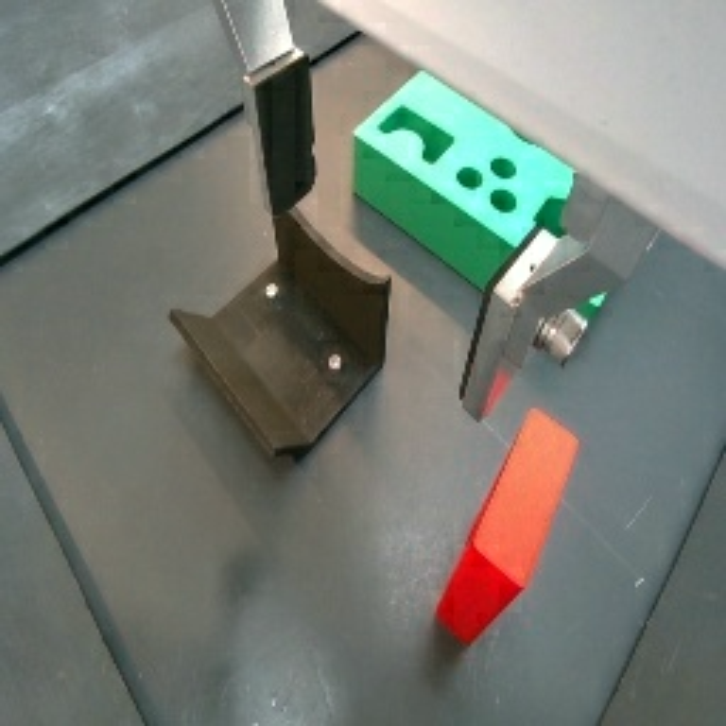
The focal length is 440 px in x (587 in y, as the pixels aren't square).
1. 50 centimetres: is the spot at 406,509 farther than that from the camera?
No.
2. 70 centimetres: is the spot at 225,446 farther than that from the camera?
No.
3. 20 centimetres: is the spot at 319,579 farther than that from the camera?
Yes.
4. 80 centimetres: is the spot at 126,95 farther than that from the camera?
No.
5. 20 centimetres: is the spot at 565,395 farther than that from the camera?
Yes.
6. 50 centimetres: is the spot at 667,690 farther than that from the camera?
No.
